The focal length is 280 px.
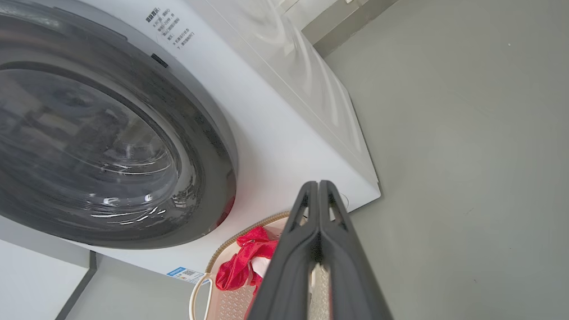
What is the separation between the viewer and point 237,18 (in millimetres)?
405

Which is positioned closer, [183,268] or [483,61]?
[483,61]

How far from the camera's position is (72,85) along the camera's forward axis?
363mm

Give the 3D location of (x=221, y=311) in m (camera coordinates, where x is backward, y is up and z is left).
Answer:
(-0.599, -0.313, 0.129)

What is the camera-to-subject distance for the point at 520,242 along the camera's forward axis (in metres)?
0.358

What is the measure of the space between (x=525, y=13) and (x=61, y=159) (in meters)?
0.968

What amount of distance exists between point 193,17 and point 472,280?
510 millimetres

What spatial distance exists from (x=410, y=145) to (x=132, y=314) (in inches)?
43.72

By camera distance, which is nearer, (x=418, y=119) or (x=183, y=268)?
(x=418, y=119)

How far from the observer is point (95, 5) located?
30.3cm

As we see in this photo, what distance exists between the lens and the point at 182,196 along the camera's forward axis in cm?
49.5

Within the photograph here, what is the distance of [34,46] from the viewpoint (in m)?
0.301

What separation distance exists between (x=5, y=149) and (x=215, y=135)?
374mm

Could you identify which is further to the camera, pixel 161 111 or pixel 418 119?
pixel 418 119

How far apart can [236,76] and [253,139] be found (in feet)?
0.354

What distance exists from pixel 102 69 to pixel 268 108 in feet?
0.659

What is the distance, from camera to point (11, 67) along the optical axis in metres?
0.334

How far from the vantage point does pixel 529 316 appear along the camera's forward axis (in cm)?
31.6

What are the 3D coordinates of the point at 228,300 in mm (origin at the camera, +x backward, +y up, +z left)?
(-607, -296, 115)

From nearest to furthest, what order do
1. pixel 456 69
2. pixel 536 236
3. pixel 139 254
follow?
pixel 536 236 → pixel 456 69 → pixel 139 254

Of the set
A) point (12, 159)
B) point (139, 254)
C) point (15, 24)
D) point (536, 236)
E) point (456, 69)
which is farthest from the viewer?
point (139, 254)

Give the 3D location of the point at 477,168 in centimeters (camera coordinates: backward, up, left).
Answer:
(-45.2, -1.6, -33.8)

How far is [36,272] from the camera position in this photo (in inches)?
46.36
